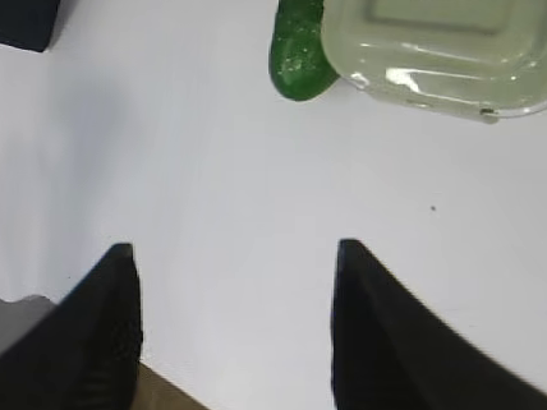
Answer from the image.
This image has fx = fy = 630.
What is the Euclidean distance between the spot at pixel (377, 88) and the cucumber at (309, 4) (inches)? Just about 2.6 inches.
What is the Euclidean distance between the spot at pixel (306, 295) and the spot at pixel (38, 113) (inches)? Just about 11.4 inches.
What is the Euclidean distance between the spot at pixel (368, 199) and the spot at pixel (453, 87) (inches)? Just about 3.8 inches.
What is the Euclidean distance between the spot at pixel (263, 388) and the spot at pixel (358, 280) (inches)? Just about 10.4 inches.
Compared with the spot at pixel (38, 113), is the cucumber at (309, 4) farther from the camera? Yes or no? no
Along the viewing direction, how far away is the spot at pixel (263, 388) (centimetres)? Close to 35.1 centimetres.
